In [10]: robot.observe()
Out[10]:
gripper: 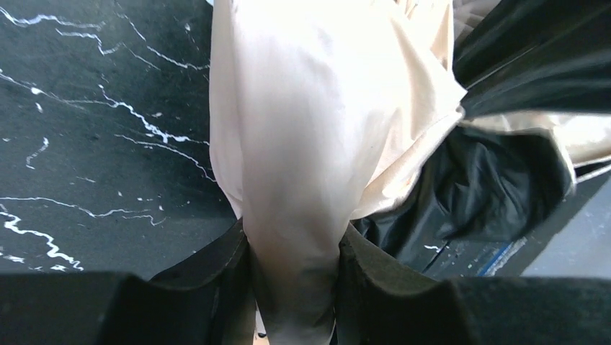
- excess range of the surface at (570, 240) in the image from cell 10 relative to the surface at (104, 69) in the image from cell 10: 18.9 centimetres
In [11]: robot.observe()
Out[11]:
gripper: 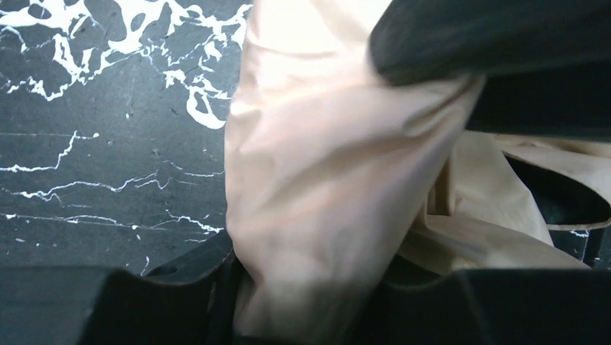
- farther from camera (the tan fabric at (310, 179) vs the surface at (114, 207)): the surface at (114, 207)
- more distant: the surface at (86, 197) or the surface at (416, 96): the surface at (86, 197)
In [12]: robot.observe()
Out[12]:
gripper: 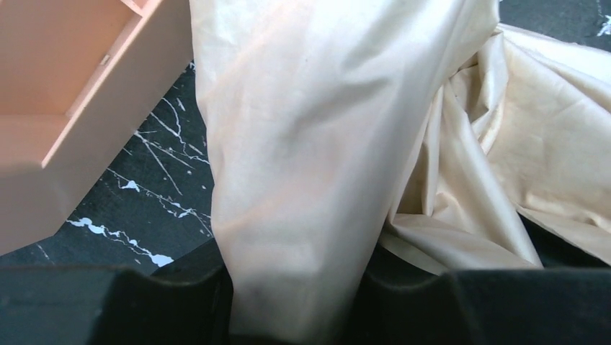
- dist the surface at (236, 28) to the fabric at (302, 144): 3.6 centimetres
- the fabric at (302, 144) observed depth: 6.8 centimetres
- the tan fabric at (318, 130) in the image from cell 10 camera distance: 8.1 centimetres
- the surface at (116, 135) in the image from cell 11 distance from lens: 14.7 centimetres
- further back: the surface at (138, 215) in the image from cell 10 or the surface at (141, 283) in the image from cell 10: the surface at (138, 215) in the image from cell 10
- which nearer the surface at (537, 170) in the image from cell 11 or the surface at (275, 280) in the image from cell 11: the surface at (275, 280) in the image from cell 11
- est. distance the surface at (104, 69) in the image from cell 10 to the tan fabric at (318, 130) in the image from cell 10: 7.7 centimetres
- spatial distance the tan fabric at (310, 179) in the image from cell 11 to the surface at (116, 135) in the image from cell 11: 12.0 centimetres
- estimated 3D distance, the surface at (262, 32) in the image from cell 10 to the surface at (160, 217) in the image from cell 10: 9.7 centimetres
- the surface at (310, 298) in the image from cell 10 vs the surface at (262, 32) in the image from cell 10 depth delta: 3.3 centimetres
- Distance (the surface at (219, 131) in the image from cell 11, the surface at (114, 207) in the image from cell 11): 6.4 centimetres
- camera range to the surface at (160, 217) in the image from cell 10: 13.5 centimetres
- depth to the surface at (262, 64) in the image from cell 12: 6.9 centimetres
